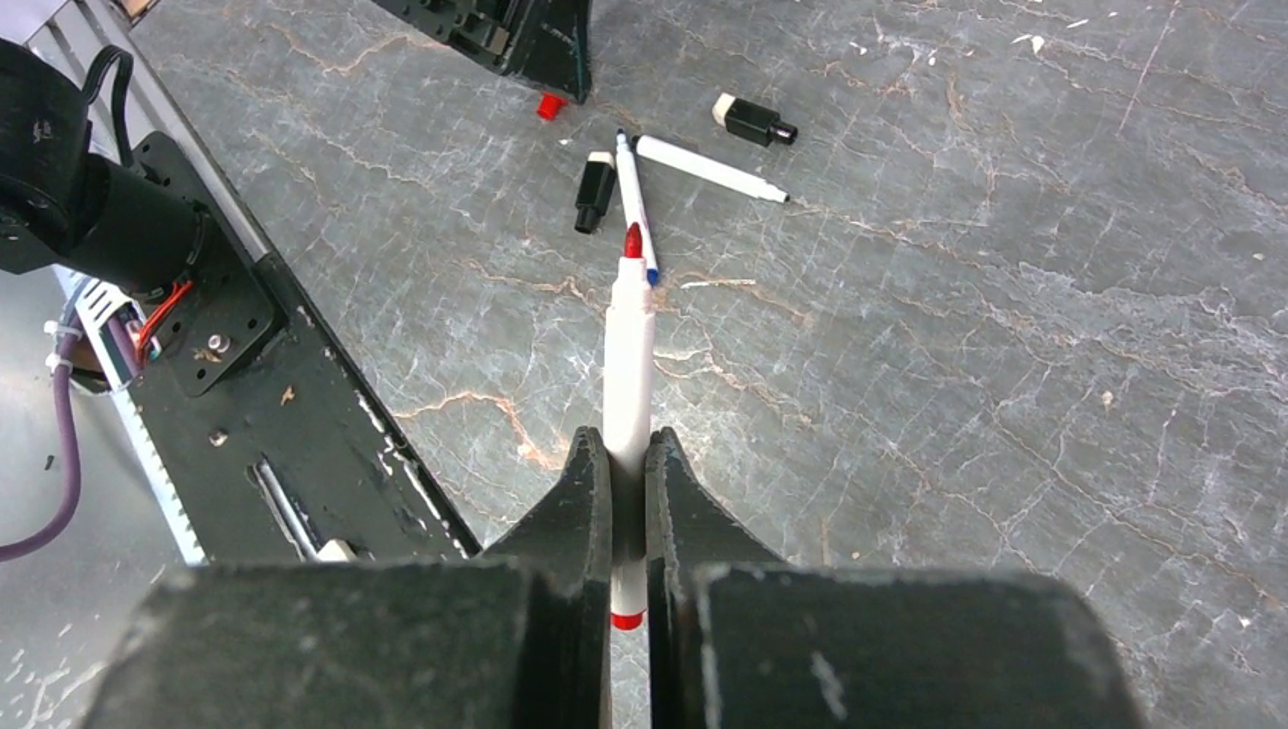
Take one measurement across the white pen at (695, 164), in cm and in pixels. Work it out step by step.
Physical size ≈ 8.0 cm
Edge pixels: (635, 143), (788, 198)
Apparent size = sqrt((788 - 635)^2 + (198 - 143)^2) = 163 px
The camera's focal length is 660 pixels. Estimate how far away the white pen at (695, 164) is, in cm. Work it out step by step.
Depth = focal length * physical size / apparent size = 660 * 8.0 / 163 = 32.4 cm
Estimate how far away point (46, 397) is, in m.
0.400
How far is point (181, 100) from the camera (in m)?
0.449
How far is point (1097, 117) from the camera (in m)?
0.265
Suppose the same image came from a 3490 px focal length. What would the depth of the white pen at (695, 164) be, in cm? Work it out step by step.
Depth = focal length * physical size / apparent size = 3490 * 8.0 / 163 = 171.3 cm
